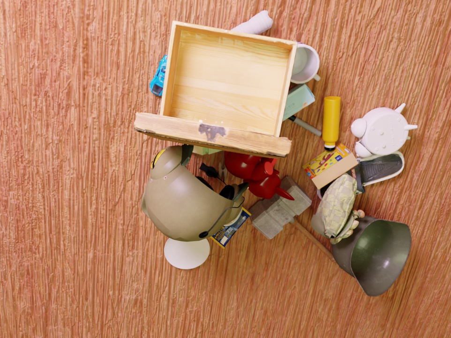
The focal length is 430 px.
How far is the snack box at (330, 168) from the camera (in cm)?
118.3
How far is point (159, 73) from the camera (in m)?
1.050
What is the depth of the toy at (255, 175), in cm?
113.2
